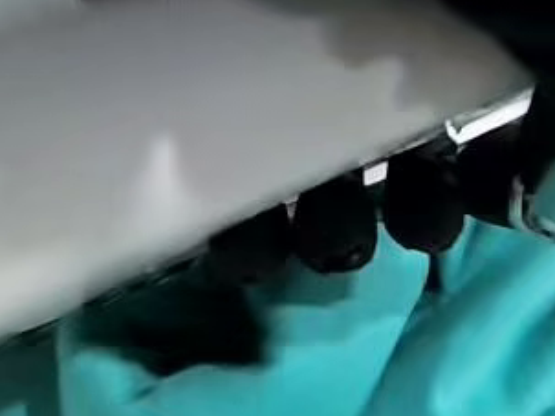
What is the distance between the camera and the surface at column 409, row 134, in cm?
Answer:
8.0 cm
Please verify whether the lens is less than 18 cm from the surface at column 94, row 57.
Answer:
Yes
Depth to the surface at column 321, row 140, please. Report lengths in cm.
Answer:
7.8 cm
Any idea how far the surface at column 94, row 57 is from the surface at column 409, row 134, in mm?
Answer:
44 mm
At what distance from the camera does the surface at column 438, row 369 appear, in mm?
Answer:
143 mm
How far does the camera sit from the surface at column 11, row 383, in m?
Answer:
0.148 m
